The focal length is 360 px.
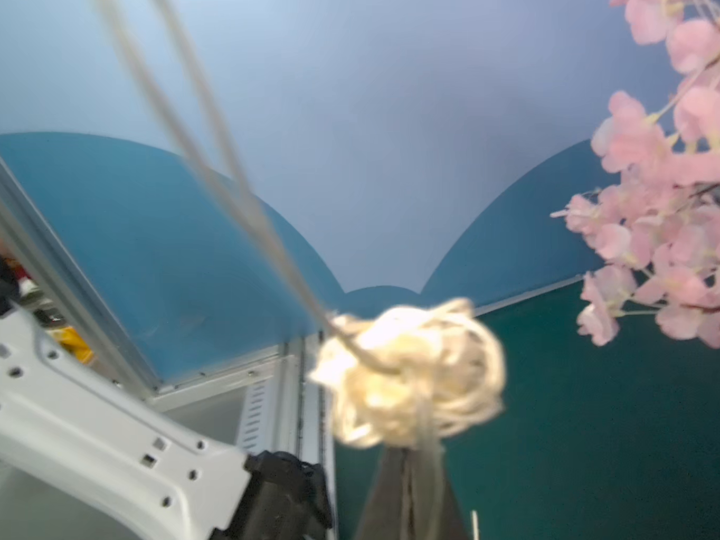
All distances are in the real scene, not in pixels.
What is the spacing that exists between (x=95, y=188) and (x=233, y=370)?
1.059 feet

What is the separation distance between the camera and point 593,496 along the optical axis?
34.9 centimetres

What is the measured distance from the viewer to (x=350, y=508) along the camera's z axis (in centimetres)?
41.3

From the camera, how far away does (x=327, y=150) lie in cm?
49.2

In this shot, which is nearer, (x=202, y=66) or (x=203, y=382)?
(x=202, y=66)

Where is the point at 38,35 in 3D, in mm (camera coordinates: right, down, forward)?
(-346, -239, 412)

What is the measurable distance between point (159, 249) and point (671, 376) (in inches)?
28.23

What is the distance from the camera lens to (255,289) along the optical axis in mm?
598

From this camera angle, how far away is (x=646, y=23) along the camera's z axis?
0.167m

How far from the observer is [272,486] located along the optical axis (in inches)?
11.66

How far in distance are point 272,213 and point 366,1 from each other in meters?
0.286

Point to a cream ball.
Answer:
[408,379]

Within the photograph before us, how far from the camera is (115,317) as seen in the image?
59.9 centimetres

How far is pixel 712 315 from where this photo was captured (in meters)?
0.190

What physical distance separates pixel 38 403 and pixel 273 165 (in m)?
0.339

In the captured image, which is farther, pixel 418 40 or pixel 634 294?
pixel 418 40

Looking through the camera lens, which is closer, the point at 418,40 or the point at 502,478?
the point at 502,478

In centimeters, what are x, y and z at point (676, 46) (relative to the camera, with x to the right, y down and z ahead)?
(15.8, -10.4, 15.4)
